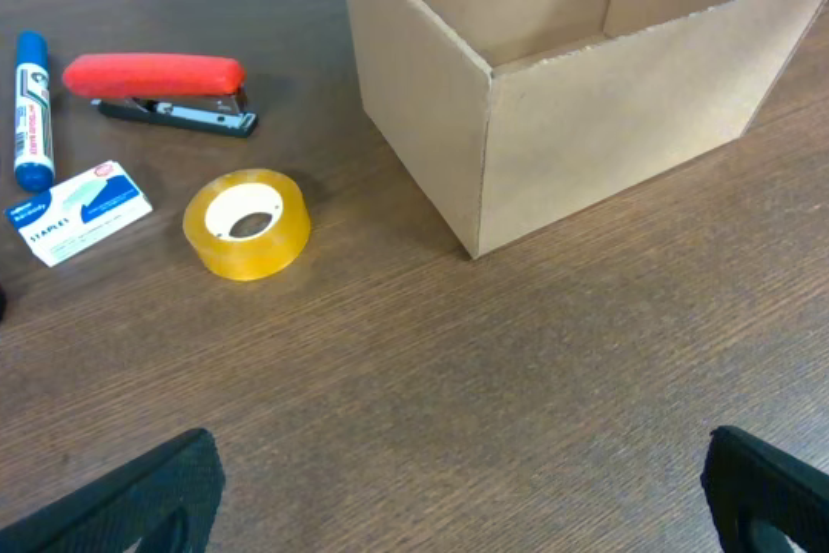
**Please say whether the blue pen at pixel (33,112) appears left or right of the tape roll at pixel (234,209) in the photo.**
left

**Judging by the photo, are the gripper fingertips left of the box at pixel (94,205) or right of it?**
right

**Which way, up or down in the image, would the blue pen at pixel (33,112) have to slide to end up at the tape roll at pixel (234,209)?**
down

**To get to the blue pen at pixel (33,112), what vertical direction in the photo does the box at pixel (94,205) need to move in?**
up

